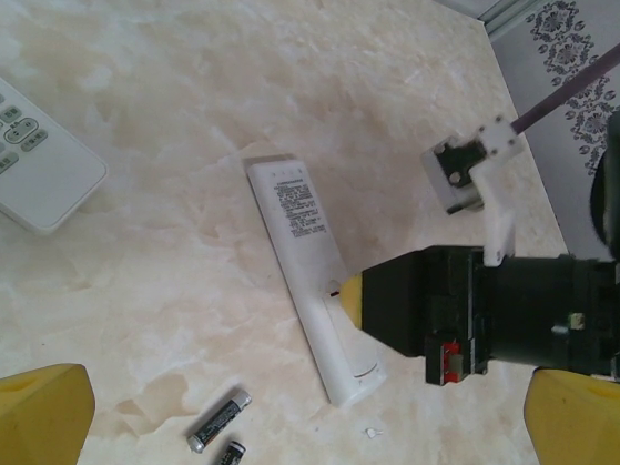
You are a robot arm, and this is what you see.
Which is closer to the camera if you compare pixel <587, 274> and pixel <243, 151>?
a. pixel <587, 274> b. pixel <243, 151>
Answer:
a
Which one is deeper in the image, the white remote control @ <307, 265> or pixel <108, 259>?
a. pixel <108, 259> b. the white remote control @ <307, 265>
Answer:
b
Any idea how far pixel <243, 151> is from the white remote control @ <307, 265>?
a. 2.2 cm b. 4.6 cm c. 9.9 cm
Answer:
c
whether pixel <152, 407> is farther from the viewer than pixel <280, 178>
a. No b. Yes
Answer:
a
